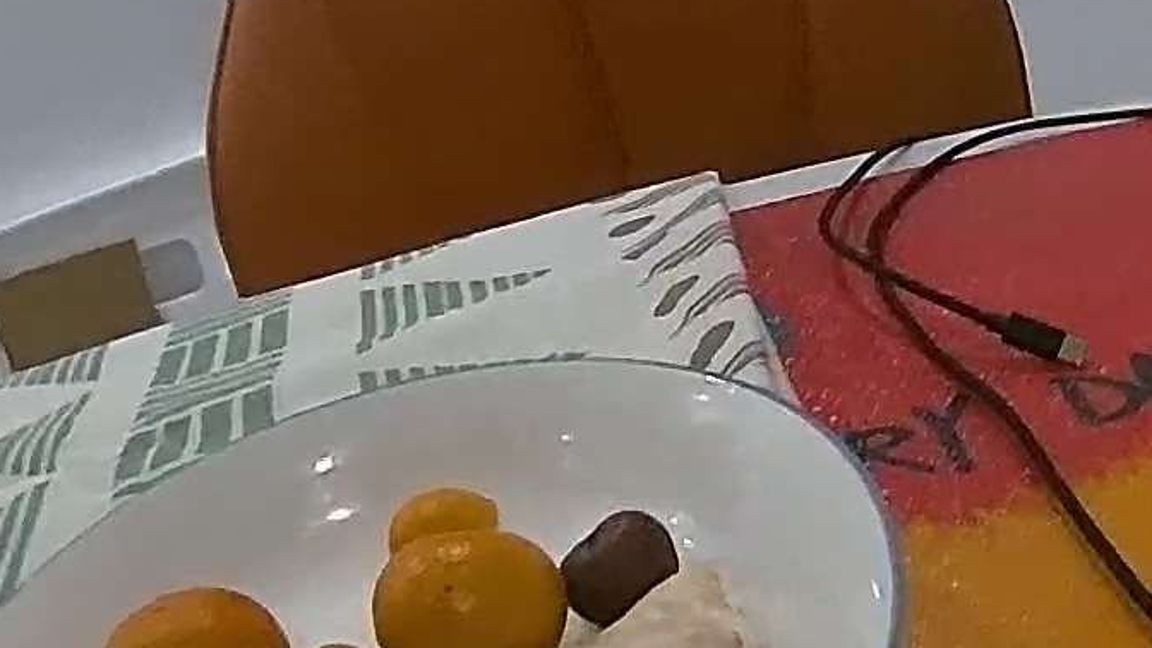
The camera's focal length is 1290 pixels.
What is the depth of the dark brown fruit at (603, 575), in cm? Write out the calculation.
Actual size ~ 2.6 cm
Edge pixels: (569, 604), (664, 526)
Size in the image = sqrt((664 - 569)**2 + (604 - 526)**2) = 123 px
Distance from the camera = focal length * actual size / size in the image = 1290 * 2.6 / 123 = 27.3 cm
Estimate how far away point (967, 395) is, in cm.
33.6
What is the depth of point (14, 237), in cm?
168.3
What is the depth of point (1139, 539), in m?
0.27
